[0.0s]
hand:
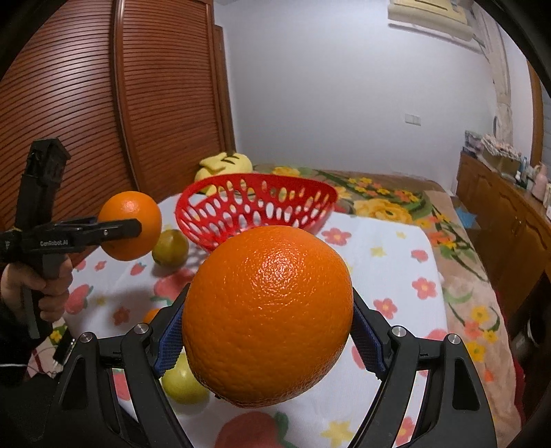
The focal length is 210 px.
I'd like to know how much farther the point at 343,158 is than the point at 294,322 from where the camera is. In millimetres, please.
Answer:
The gap is 1955mm.
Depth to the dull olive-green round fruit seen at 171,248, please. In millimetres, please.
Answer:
Roughly 307mm.
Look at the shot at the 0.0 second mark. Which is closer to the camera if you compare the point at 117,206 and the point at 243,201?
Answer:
That would be the point at 117,206.
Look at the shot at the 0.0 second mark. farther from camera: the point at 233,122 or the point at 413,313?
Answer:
The farther one is the point at 233,122.
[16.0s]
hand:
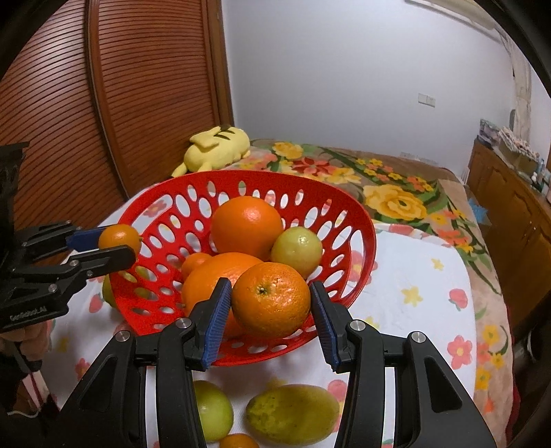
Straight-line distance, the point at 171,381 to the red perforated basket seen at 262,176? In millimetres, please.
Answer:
Around 253mm.
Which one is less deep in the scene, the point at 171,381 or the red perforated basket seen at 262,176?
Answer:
the point at 171,381
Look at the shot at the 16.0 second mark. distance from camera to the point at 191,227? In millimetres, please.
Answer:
About 265mm from the camera.
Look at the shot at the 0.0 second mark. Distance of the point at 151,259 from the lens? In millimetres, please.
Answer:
352mm.
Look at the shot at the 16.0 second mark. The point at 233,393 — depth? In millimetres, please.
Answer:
151mm from the camera.
